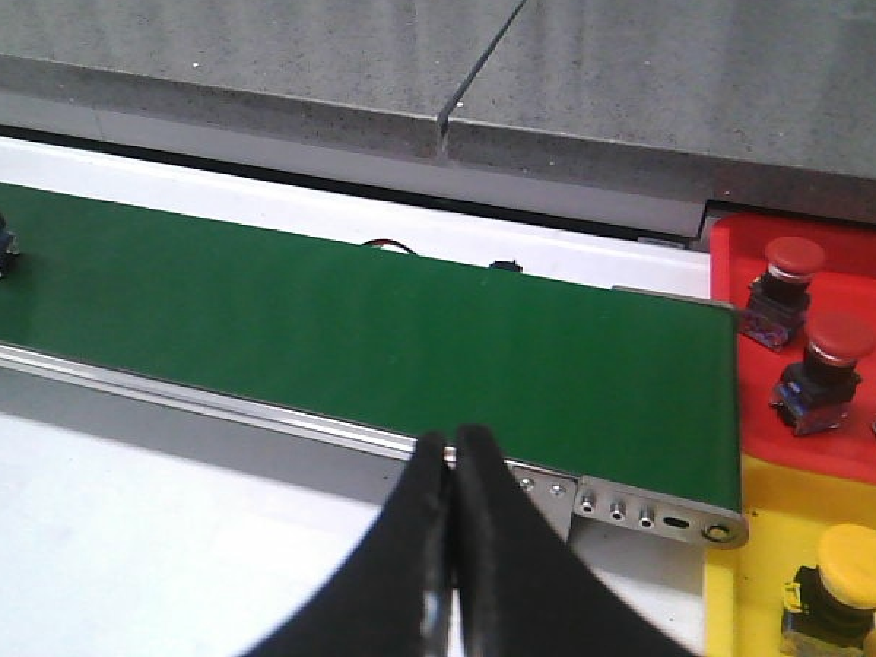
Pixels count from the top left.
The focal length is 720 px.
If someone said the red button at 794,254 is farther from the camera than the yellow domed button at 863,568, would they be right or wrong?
Right.
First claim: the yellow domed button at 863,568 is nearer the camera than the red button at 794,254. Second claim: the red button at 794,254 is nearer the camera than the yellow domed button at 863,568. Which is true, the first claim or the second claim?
The first claim.
